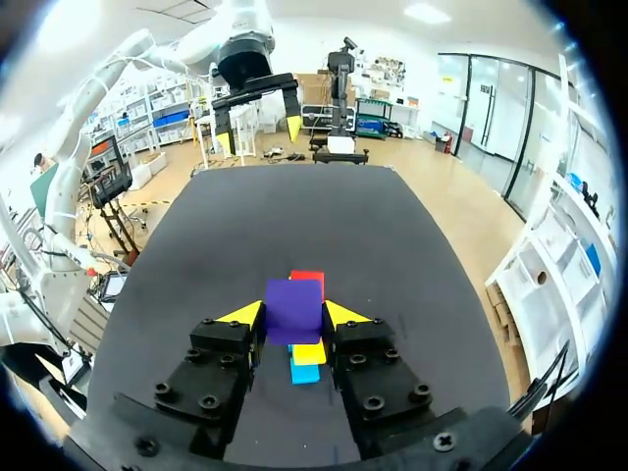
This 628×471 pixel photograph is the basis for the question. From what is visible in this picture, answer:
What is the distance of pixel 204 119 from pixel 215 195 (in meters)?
1.828

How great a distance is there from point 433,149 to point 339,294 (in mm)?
4496

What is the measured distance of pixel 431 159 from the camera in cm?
293.0

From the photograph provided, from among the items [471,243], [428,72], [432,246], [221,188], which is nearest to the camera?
[432,246]

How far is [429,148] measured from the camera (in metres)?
3.451

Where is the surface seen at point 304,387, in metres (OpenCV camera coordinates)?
(0.005, 0.191, 0.196)

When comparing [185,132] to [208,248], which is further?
[185,132]

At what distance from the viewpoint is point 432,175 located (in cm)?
243.5

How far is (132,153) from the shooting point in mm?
2782

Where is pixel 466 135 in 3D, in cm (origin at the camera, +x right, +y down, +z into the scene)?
(359.0, -200.8, 306.7)

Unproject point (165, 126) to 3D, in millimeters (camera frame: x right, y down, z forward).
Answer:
(-2805, -2130, 3244)

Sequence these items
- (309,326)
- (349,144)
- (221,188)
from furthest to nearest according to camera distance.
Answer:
(349,144), (221,188), (309,326)

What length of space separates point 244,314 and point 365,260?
11.78 inches

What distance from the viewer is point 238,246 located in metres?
0.378

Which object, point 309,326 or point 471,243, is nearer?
point 309,326

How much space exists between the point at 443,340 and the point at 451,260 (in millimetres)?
181

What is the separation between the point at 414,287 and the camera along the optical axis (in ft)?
0.991

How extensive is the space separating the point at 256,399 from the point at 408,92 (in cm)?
517.8

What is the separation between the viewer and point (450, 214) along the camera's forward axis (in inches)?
68.86

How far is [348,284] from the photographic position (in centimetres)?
31.5

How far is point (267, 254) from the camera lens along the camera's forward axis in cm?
36.5

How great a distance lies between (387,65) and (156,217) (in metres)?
4.823
